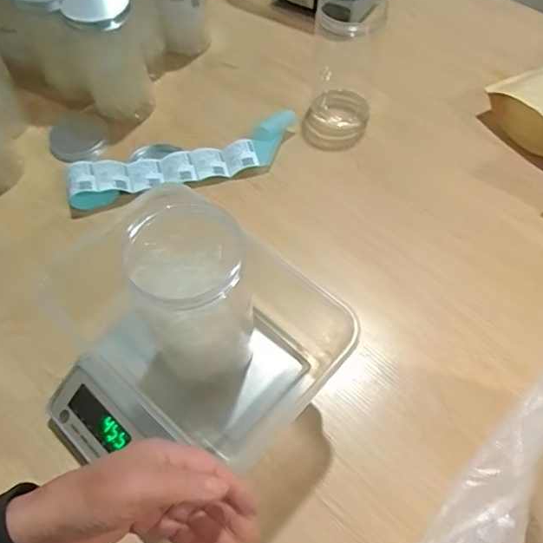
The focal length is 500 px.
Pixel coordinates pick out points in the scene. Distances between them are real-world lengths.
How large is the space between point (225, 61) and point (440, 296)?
1.824 feet

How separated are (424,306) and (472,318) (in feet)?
0.205

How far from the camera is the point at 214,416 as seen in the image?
1.726ft

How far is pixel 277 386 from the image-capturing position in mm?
520

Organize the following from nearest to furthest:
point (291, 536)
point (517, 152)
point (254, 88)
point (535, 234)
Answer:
1. point (291, 536)
2. point (535, 234)
3. point (517, 152)
4. point (254, 88)

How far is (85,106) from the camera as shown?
2.698 feet

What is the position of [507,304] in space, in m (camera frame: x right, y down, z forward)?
(0.308, 0.044, 0.659)

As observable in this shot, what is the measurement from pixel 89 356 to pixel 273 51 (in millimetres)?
649

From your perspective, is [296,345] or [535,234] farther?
[535,234]

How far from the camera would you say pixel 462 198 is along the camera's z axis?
2.406 feet

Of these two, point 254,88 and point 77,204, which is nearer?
point 77,204

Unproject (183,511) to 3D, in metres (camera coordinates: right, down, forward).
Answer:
(-0.061, 0.165, 0.341)

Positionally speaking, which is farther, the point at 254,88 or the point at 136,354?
the point at 254,88

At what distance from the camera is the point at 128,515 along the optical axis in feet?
0.935

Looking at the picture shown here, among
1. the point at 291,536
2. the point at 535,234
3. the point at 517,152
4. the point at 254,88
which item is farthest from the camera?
the point at 254,88

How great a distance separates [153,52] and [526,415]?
0.738 m

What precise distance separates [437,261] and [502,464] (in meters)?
0.391

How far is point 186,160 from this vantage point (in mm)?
748

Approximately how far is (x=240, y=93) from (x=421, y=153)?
0.346 m

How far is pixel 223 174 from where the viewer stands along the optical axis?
75.3cm

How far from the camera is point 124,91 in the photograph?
759mm

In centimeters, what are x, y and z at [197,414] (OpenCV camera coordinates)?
(-7.8, 15.0, 52.3)

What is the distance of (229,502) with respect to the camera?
1.088 ft
